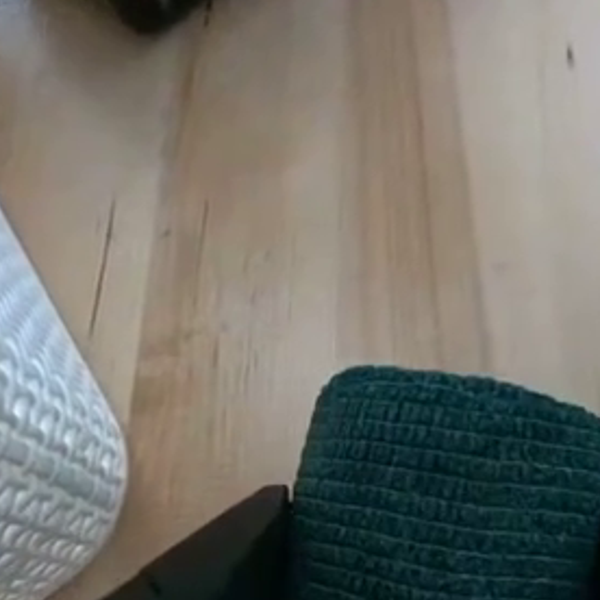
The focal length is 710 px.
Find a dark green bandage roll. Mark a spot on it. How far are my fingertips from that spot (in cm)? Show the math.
Where the fingertips would meet: pixel (434, 509), depth ≈ 11.0 cm
Dark green bandage roll: pixel (453, 479), depth ≈ 9.3 cm
Forward = object depth - fingertip depth = 9.3 - 11.0 = -1.7 cm
Right of the fingertips ≈ 0.1 cm
Down from the fingertips ≈ -0.7 cm
Distance = √(forward² + right² + down²) = √((-1.7)² + 0.1² + (-0.7)²) = 1.8 cm
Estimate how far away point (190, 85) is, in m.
0.176
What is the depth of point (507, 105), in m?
0.161
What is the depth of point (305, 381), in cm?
14.6
